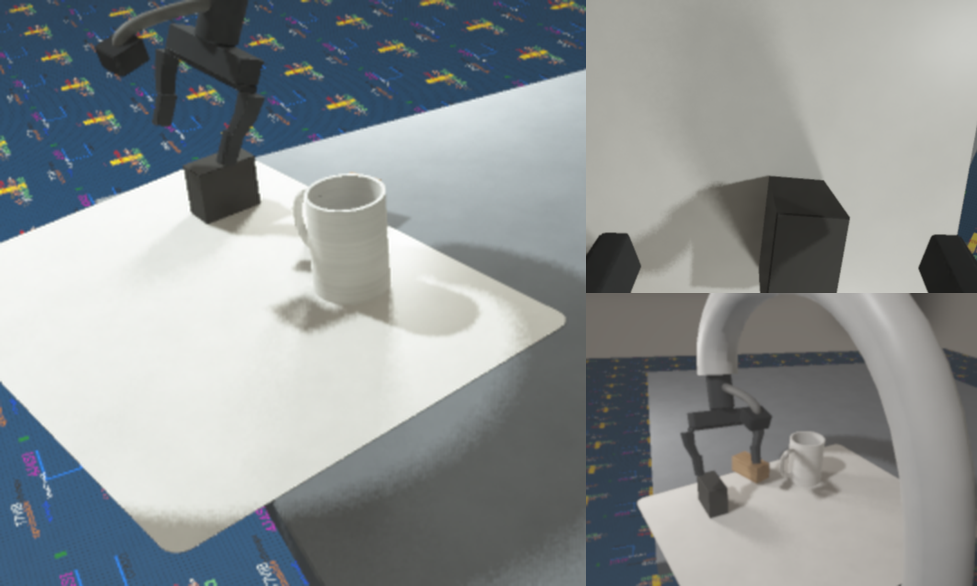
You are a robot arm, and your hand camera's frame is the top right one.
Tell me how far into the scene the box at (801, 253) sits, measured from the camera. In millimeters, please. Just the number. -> 163
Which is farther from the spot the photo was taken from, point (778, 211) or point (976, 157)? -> point (976, 157)
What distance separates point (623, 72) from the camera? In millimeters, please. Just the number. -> 191
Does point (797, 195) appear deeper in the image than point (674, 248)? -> no
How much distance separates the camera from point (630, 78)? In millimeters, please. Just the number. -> 192
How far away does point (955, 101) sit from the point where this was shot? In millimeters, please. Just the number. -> 215
